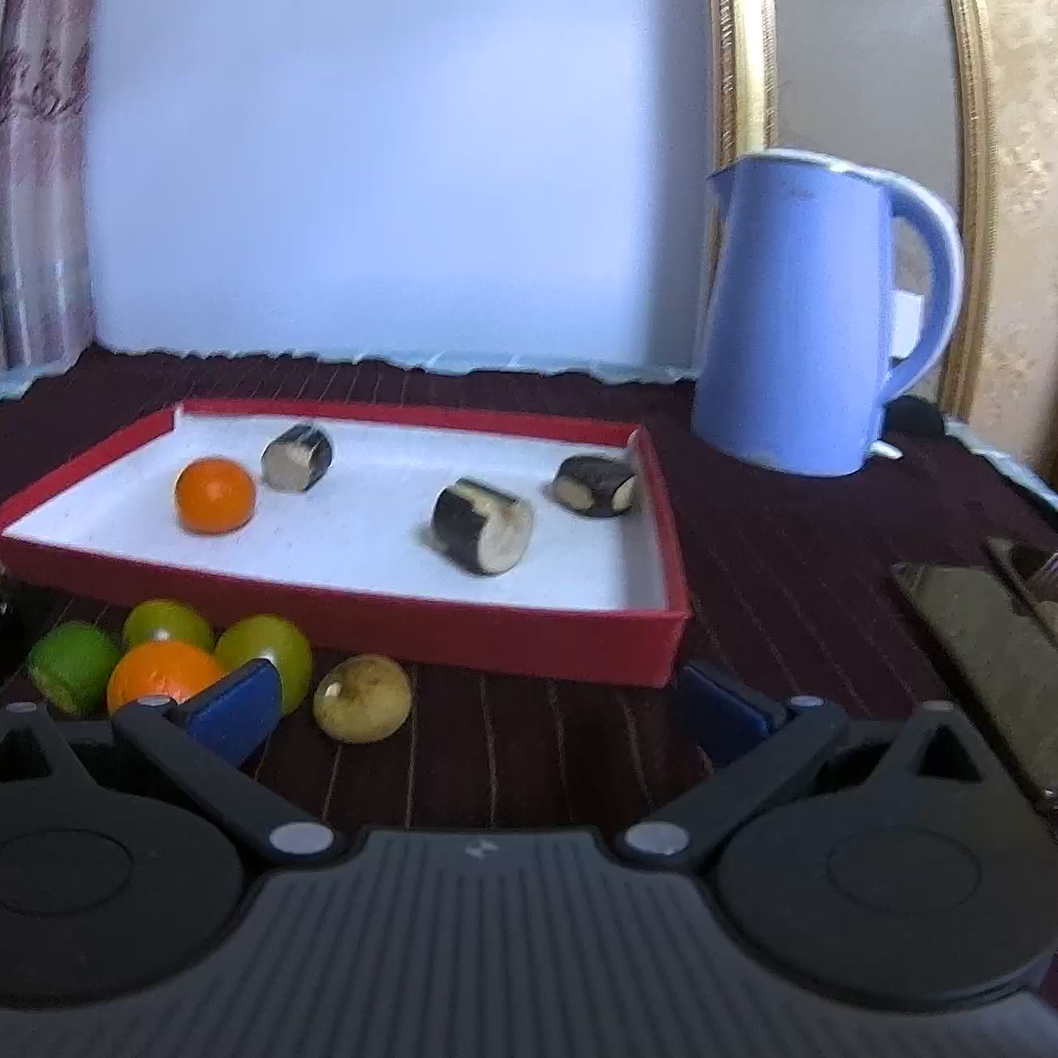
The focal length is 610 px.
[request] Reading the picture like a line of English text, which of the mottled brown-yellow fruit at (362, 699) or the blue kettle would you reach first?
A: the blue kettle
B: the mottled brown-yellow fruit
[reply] B
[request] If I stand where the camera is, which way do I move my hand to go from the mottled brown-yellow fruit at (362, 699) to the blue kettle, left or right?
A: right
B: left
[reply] A
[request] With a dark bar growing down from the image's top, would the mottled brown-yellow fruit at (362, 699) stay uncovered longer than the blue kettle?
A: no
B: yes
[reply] B
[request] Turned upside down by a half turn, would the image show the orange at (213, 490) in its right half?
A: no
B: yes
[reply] B
